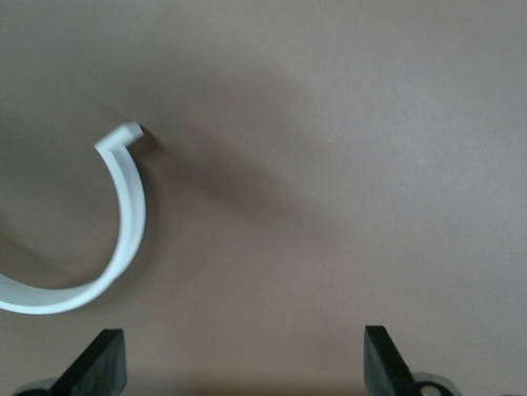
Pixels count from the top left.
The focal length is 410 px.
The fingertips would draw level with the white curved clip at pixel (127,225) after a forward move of 12 cm.
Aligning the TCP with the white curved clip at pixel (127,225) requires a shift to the left.
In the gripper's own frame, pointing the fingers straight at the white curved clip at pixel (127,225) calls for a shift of 9 cm left and 2 cm up.
